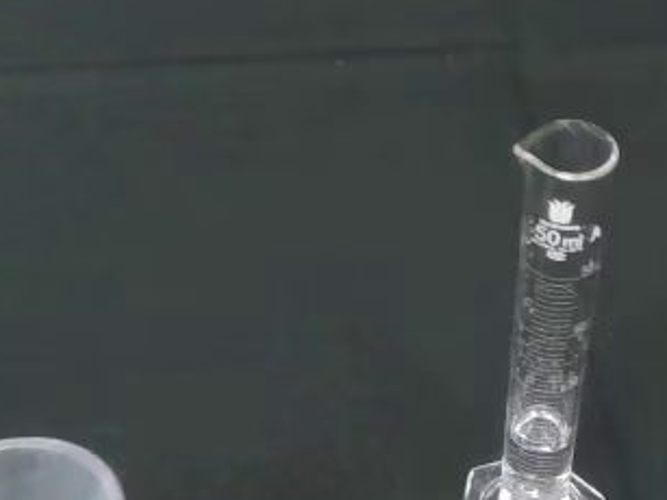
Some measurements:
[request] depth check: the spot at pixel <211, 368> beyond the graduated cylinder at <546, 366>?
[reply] yes
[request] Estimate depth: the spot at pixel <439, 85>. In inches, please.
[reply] 28.9 in
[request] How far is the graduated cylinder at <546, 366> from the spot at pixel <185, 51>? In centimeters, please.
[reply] 38.4 cm
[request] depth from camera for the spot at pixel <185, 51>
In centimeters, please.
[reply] 76.4 cm
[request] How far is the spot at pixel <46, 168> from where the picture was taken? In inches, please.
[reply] 27.3 in
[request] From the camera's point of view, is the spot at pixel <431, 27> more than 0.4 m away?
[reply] yes
